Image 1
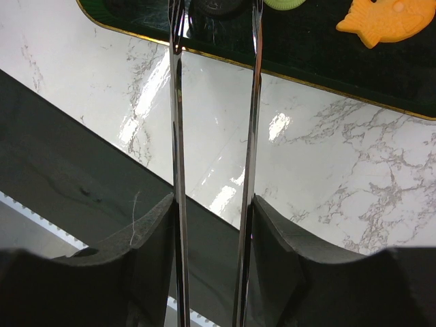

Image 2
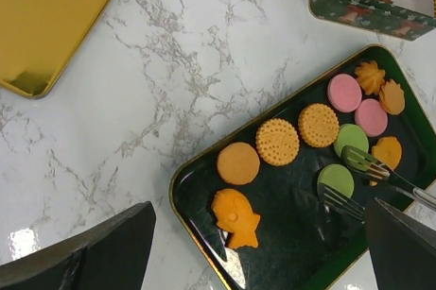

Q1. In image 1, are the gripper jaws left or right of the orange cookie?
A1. left

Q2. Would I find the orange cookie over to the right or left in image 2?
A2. right

